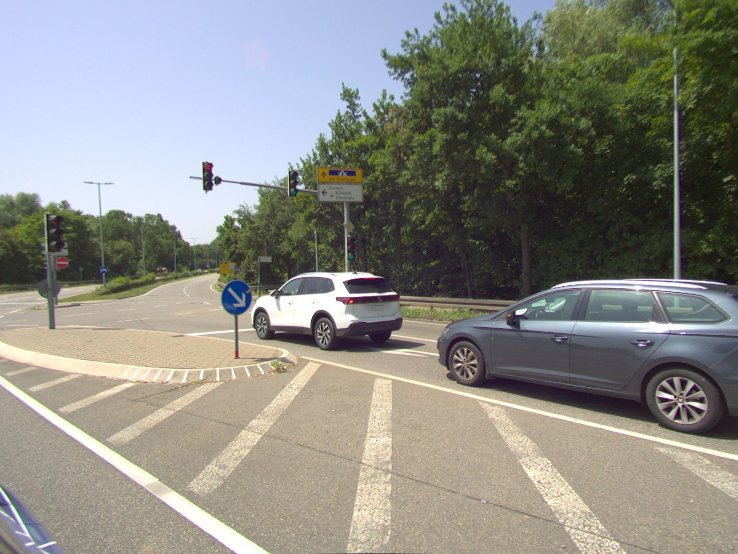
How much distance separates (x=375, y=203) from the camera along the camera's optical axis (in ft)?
88.2

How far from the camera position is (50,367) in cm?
830

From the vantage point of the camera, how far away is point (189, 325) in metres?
15.6

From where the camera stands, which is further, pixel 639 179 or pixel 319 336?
pixel 639 179

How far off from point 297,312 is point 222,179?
37.0 feet

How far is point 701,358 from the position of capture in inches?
166

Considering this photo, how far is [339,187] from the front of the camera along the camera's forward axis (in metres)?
21.9

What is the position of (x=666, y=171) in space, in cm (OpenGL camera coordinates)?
(859, 297, -1318)

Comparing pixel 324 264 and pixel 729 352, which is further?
pixel 324 264

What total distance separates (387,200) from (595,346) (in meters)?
20.8

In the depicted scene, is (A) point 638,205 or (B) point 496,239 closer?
(A) point 638,205

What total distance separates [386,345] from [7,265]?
74.1m

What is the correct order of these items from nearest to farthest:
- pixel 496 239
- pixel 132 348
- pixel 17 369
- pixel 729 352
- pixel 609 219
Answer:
pixel 729 352, pixel 17 369, pixel 132 348, pixel 609 219, pixel 496 239

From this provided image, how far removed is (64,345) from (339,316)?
606 cm

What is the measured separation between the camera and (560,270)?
16771 mm

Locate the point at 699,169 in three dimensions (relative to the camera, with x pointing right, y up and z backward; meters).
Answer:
(10.47, 3.29, -14.43)

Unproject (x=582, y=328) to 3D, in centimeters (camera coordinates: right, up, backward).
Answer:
(238, -55, -510)

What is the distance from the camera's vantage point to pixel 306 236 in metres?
35.0

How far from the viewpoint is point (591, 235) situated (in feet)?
51.4

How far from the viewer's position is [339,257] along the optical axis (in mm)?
34015

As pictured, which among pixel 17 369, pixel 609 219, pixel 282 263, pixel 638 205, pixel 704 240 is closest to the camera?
pixel 17 369

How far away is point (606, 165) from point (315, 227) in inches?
794

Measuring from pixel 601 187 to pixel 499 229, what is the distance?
191 inches
